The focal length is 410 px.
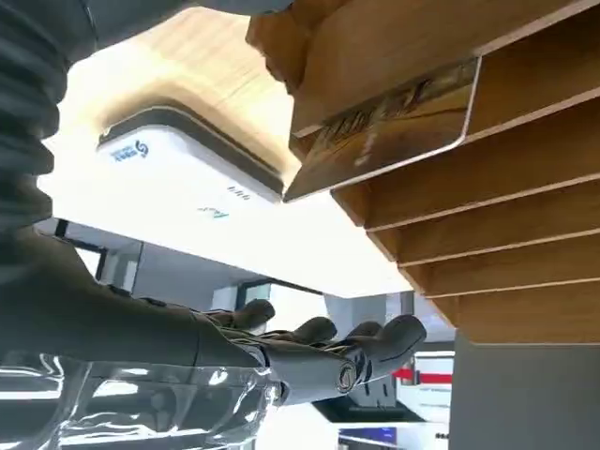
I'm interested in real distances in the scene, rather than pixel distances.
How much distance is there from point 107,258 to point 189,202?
332.6cm

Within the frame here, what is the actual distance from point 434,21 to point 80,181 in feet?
1.18

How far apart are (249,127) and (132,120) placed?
0.244ft

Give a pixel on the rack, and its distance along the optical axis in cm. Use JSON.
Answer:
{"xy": [535, 216], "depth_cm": 14.0}

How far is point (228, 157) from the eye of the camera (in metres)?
0.28

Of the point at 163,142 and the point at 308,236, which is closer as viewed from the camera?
the point at 163,142

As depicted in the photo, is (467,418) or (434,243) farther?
(467,418)

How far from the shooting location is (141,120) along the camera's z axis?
0.849 feet

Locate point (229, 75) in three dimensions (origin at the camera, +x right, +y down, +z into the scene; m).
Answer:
(-0.041, -0.087, 0.239)

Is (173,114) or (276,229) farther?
(276,229)

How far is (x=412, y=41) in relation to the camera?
11.5 cm

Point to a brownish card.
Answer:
(386,127)

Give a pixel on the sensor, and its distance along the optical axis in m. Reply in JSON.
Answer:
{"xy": [180, 179], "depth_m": 0.295}

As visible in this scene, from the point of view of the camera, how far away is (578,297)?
0.538ft

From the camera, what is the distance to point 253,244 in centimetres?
52.9

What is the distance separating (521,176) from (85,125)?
28.4 cm

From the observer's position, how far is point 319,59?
14.8 centimetres

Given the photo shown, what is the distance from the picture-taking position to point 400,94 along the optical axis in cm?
11.5

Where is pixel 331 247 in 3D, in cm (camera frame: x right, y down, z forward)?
(4.1, 2.8, 51.8)

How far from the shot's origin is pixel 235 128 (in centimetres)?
28.6
